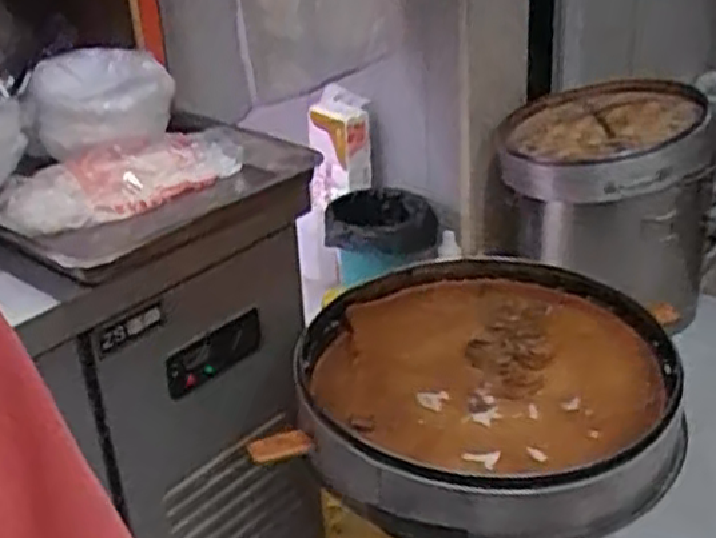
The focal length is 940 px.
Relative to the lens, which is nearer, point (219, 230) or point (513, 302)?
point (219, 230)

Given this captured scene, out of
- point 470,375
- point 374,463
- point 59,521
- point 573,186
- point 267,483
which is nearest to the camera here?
point 59,521

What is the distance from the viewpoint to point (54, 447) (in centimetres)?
22.2

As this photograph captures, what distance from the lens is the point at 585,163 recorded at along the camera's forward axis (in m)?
1.546

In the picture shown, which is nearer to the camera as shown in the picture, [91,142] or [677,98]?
[91,142]

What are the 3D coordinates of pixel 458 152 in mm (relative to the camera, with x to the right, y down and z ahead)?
(229, -264, 2133)

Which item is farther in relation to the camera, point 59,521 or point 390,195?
point 390,195

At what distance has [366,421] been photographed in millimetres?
1158

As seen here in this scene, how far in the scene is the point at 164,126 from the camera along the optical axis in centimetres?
108.9

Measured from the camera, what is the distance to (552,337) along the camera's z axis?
1216mm

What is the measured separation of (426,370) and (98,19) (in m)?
0.582

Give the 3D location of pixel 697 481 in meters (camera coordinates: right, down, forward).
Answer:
(0.603, 0.376, 1.673)

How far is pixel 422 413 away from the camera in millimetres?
1175

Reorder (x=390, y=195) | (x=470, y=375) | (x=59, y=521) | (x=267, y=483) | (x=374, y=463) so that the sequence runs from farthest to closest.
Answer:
(x=390, y=195)
(x=267, y=483)
(x=470, y=375)
(x=374, y=463)
(x=59, y=521)

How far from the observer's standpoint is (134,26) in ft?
3.920

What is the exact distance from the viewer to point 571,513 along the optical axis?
1.013 meters

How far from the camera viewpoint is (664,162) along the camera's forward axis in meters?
1.471

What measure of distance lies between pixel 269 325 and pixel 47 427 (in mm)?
1015

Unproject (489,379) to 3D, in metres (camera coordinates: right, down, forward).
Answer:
(0.165, 0.139, 1.187)

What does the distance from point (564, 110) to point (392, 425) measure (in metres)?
0.641

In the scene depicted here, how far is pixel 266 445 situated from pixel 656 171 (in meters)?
0.821

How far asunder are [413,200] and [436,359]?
2.437 ft

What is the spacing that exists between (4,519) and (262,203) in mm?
925
